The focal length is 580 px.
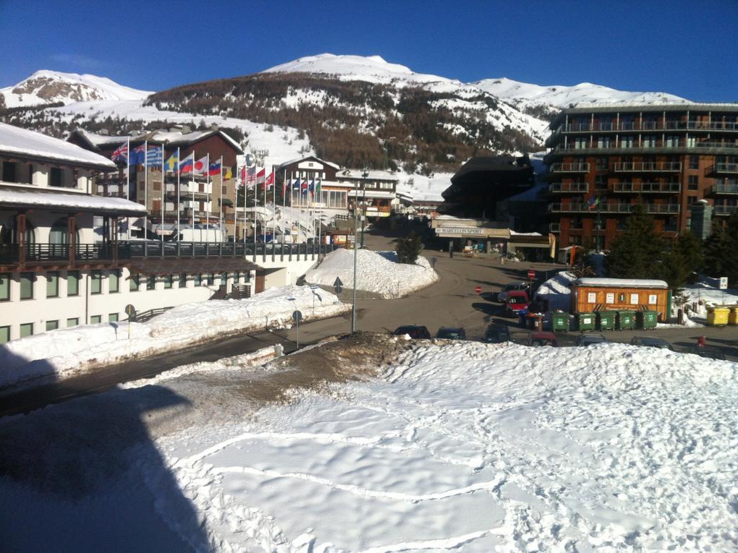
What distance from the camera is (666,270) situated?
35.5 meters

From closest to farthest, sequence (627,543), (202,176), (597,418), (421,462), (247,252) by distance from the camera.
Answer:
(627,543), (421,462), (597,418), (247,252), (202,176)

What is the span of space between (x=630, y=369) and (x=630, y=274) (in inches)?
798

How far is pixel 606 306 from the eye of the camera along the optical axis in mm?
31438

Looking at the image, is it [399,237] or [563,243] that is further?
[399,237]

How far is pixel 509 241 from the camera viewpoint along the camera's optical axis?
204 feet

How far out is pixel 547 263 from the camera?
5809cm

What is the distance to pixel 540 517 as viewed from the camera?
936cm

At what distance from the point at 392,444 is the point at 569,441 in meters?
3.94

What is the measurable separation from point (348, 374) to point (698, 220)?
48.7m

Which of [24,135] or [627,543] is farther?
[24,135]

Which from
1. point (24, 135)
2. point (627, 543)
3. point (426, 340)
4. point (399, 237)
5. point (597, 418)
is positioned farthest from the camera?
point (399, 237)

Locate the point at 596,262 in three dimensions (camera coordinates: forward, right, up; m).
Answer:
(44.88, 17.58, 1.06)

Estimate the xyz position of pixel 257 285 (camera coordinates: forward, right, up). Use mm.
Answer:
(40187, -7738, -602)

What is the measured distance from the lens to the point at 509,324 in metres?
32.0

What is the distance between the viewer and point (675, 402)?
1483 cm

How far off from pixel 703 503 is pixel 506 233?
176 ft

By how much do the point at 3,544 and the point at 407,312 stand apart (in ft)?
94.0

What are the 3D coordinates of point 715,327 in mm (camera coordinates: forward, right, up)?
(30500, 18222, -2699)

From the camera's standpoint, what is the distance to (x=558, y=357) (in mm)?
18703

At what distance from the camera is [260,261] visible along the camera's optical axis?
40656 mm

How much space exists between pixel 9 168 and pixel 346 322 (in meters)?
18.3

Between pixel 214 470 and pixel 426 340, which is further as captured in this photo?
pixel 426 340
